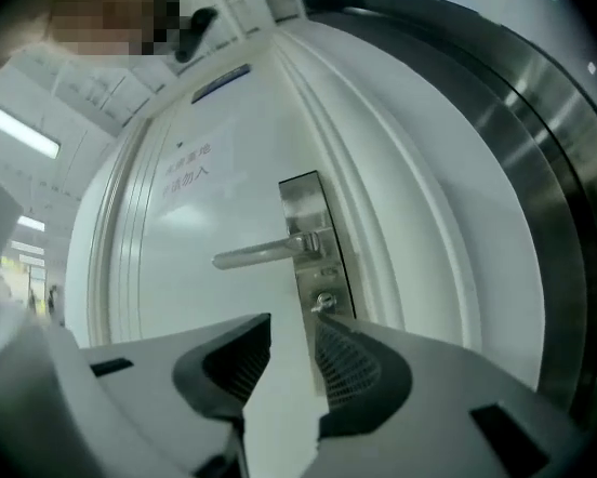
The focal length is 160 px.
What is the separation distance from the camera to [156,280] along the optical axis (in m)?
0.30

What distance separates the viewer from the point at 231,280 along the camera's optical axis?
25.4 centimetres

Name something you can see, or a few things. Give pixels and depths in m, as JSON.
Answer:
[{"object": "lever handle", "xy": [261, 252], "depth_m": 0.180}, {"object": "steel lock plate", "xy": [323, 246], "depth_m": 0.219}, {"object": "small key", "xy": [324, 303], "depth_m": 0.200}]

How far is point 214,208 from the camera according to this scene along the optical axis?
30.4 centimetres

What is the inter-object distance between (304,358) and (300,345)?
0.064ft

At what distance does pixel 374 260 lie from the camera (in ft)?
0.58

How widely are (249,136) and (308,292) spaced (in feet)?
1.17

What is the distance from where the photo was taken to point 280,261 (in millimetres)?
239

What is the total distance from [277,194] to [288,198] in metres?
0.03

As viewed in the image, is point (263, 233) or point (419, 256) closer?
point (419, 256)

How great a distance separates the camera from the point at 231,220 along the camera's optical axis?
0.28 meters

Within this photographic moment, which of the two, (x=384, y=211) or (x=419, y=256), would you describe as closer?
(x=419, y=256)

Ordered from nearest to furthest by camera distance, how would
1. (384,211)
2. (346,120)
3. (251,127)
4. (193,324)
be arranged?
1. (384,211)
2. (346,120)
3. (193,324)
4. (251,127)

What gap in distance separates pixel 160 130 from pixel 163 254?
703 millimetres

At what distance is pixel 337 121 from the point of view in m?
0.23

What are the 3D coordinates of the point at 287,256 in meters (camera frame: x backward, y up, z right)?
(-0.180, -0.020, -0.013)

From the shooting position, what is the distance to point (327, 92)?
251 mm

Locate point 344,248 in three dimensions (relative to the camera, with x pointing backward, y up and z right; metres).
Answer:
(-0.218, -0.013, 0.062)
